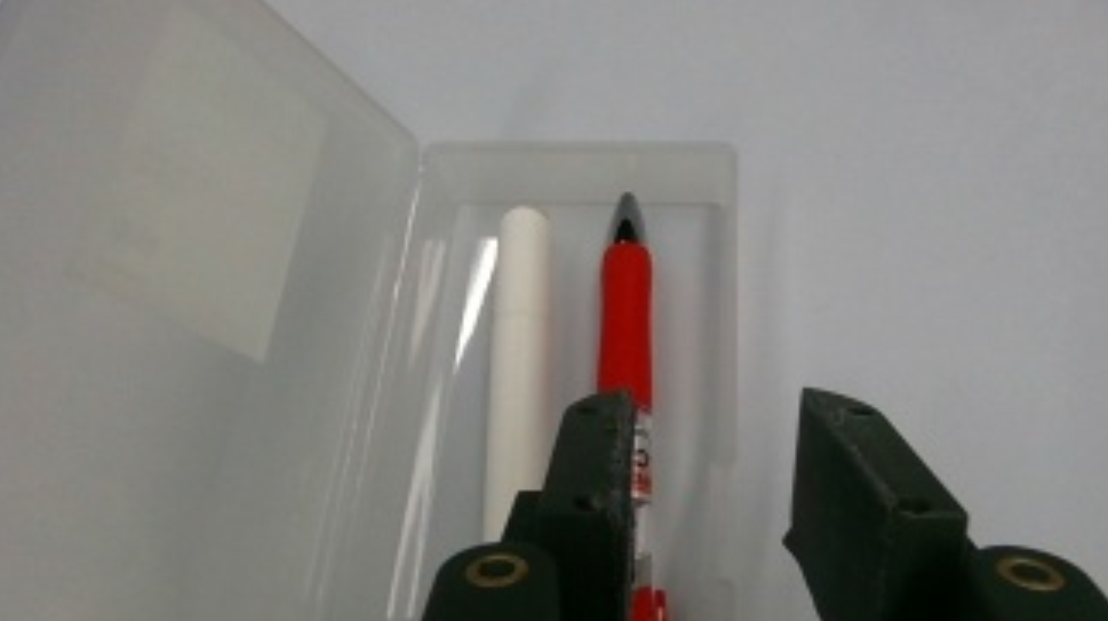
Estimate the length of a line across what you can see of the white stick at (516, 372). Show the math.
True size ≈ 1.2 cm
Endpoints: (492, 371), (547, 374)
Size in the image = sqrt((547 - 492)^2 + (374 - 371)^2) = 55 px
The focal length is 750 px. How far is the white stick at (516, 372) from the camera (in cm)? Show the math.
Distance = focal length * true size / size in the image = 750 * 1.2 / 55 = 16.4 cm
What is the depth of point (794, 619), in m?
0.147
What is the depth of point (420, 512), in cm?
16.0
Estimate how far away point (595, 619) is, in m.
0.078
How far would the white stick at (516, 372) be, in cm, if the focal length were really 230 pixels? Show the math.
Distance = focal length * true size / size in the image = 230 * 1.2 / 55 = 5.0 cm
